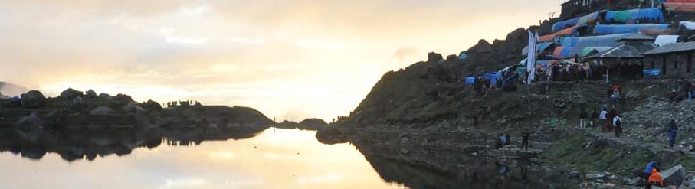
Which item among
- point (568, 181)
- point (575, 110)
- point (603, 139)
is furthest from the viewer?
point (575, 110)

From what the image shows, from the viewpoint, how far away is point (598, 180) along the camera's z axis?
131 feet

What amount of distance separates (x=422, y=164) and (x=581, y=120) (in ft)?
49.9

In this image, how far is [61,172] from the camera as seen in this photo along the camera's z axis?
2258 inches

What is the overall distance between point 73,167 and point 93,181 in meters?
13.2

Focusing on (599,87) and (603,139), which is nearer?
(603,139)

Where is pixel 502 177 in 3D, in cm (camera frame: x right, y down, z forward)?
(954, 525, 4685)

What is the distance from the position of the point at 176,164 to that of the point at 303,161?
12.7 m

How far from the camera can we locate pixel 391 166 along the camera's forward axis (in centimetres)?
6070

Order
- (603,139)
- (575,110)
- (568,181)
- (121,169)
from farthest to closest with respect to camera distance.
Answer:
(575,110)
(121,169)
(603,139)
(568,181)

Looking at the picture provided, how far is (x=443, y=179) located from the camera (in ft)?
160

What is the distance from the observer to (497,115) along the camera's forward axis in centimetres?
8032

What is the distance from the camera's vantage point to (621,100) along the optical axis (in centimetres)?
6857

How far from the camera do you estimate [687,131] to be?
48.1 metres

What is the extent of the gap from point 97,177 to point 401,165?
24.4m

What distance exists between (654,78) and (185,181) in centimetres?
4784

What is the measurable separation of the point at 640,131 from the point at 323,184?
22814 millimetres

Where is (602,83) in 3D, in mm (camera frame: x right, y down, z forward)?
(25268, -1074, 76773)

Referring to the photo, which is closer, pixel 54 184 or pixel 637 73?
pixel 54 184

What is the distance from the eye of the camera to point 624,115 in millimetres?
63811

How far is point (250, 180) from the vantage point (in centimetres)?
5256

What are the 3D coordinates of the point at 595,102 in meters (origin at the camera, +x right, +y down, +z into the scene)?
(23.20, 0.80, 72.28)

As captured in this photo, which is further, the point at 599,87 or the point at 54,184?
the point at 599,87
